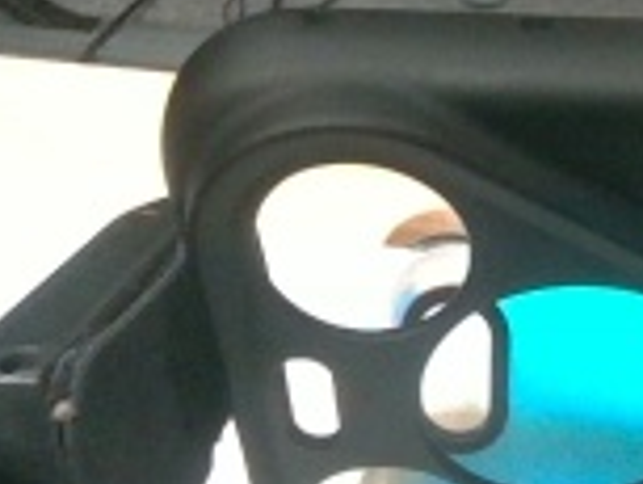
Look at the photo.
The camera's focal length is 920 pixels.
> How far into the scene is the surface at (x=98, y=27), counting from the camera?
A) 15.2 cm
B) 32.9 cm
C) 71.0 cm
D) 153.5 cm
D
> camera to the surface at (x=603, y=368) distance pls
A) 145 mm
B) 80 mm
B
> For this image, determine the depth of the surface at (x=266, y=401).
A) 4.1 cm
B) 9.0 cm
B
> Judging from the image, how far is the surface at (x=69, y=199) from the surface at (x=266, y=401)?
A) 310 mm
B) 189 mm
A
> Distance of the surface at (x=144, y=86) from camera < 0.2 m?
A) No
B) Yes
A
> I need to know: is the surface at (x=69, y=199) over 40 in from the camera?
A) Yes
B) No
B
